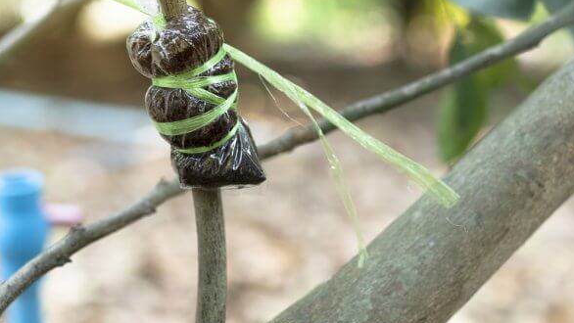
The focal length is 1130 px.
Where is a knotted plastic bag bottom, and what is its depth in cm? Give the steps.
Position in the image: (221, 164)
Edge pixels: (177, 172), (258, 157)
Span in the image = sqrt((258 - 177)^2 + (172 - 157)^2) = 82 px
True span ≈ 5.0 cm
Depth = focal length * true span / span in the image = 1130 * 5.0 / 82 = 68.9 cm
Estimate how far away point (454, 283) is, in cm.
72.0
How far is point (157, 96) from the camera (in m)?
0.687
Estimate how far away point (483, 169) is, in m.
0.755
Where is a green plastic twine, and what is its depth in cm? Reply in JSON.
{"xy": [277, 82], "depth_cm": 69.5}
